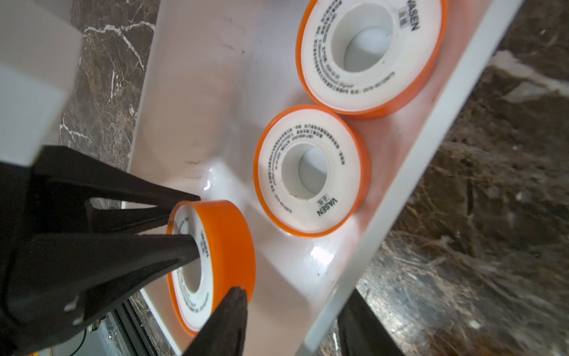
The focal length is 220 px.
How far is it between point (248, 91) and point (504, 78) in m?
0.157

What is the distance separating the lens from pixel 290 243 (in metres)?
0.161

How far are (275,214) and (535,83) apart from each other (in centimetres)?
13.9

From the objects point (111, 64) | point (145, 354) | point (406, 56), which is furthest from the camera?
point (111, 64)

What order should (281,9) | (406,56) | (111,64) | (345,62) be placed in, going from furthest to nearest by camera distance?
(111,64) → (281,9) → (345,62) → (406,56)

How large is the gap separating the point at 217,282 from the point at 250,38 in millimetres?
162

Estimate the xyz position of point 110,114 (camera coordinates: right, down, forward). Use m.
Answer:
(-0.262, -0.090, 0.337)

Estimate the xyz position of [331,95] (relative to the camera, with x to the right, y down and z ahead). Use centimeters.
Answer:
(2.5, -4.1, 11.5)

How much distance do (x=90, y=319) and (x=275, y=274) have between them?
10.7 centimetres

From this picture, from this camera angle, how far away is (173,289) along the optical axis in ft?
0.481

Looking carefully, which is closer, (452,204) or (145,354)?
(452,204)

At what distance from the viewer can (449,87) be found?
57 mm

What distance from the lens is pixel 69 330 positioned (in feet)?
0.362

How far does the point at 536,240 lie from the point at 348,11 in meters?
0.133

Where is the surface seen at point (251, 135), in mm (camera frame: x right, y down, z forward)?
(-27, -33, 180)

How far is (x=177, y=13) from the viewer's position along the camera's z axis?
134 millimetres

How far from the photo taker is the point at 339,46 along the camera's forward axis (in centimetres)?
12.2

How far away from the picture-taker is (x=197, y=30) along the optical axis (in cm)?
14.6

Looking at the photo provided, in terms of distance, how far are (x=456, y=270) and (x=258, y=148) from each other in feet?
0.419

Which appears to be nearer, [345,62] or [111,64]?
[345,62]

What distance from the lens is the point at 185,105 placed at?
16.5 centimetres

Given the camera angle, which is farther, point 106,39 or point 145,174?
point 106,39

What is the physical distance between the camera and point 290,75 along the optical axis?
15.6 cm
